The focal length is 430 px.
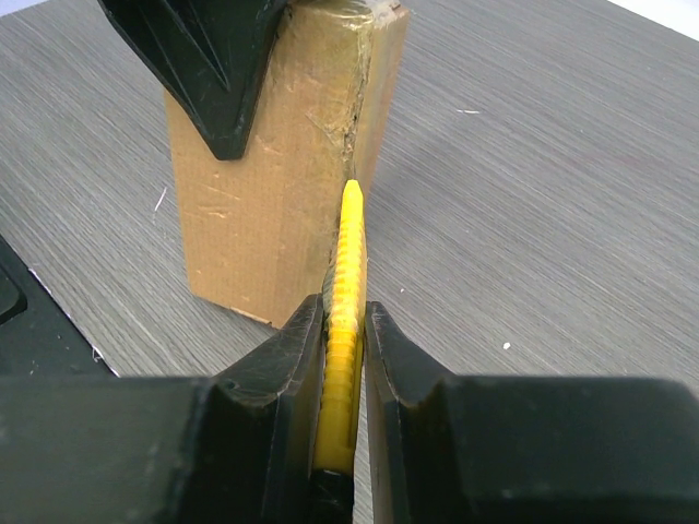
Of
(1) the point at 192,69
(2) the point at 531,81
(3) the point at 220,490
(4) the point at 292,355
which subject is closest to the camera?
(3) the point at 220,490

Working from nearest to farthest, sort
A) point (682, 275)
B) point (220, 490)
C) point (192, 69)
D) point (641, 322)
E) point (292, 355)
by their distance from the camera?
1. point (220, 490)
2. point (292, 355)
3. point (192, 69)
4. point (641, 322)
5. point (682, 275)

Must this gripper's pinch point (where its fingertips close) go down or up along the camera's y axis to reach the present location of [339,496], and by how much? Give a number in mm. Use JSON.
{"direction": "down", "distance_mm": 31}

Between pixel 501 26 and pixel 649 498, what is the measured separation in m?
0.581

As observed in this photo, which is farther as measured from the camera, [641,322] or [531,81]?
[531,81]

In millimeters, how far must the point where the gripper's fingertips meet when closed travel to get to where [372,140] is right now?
95

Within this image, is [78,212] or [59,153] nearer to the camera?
[78,212]

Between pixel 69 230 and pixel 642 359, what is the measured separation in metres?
0.420

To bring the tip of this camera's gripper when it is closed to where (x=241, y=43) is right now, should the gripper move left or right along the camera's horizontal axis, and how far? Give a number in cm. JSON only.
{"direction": "left", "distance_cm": 3.8}

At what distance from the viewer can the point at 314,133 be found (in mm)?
181

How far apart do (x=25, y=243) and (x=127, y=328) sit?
10.7cm

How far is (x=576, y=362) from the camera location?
11.35 inches

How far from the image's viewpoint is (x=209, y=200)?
222mm

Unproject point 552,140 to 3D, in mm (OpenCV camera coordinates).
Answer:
(192, -116, 406)

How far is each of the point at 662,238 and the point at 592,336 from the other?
12.7 centimetres

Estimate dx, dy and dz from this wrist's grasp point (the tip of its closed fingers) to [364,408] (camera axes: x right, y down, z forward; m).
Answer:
(0.011, 0.072, 0.112)

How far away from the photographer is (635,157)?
0.402 metres

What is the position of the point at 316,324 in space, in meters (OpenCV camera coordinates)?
(-0.010, 0.017, 0.118)

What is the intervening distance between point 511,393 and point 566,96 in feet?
1.627

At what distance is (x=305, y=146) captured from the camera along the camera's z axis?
18.6 centimetres

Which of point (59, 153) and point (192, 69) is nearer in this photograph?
point (192, 69)

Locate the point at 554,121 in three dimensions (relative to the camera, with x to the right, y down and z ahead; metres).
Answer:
(0.201, -0.138, 0.420)

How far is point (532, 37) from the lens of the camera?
496 mm

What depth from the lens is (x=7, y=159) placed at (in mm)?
342

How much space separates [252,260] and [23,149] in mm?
258

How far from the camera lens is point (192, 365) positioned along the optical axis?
10.51 inches

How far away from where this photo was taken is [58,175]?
337mm
